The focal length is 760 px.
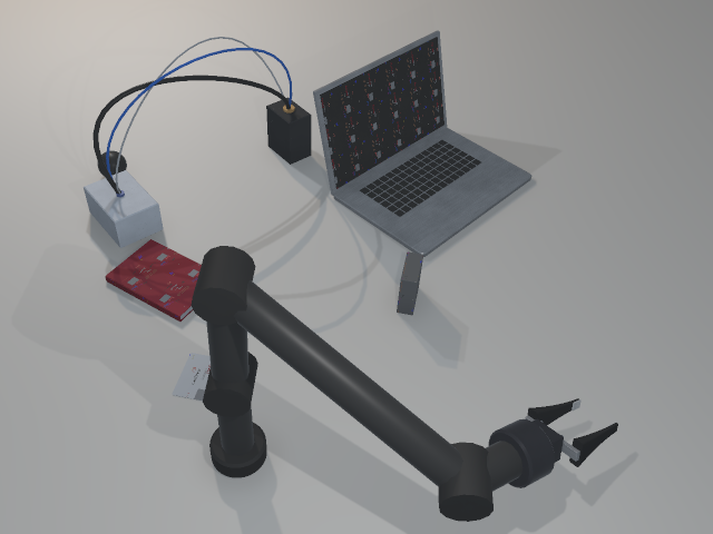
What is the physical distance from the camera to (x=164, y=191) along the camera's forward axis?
60.42 inches

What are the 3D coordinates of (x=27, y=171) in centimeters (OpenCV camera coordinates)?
(-67.4, -19.5, 156.0)

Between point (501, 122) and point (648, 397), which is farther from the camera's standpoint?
point (501, 122)

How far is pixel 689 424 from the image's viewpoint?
119.2 centimetres

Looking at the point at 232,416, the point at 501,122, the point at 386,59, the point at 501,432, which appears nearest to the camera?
the point at 501,432

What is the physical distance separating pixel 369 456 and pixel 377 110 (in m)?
0.730

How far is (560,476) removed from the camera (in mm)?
1116

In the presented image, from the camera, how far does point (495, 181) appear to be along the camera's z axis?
158.8cm

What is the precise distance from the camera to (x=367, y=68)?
1.486 m

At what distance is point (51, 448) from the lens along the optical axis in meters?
1.110

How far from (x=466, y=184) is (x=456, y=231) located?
0.151 meters

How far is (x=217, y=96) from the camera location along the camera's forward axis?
5.880ft

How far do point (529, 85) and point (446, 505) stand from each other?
1.306m

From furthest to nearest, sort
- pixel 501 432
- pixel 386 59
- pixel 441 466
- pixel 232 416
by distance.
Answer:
pixel 386 59 > pixel 232 416 > pixel 501 432 > pixel 441 466

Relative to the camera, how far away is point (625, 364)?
1.272m

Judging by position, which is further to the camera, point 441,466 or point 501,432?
point 501,432

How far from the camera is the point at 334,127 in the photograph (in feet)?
4.836

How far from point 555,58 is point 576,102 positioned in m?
0.211

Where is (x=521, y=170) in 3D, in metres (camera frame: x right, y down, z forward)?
(0.352, -0.205, 1.620)

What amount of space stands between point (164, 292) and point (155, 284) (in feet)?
0.085

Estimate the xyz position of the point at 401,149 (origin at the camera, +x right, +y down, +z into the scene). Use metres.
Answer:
(0.097, -0.252, 1.636)

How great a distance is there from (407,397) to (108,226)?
0.643 metres

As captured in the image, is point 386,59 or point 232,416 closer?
point 232,416
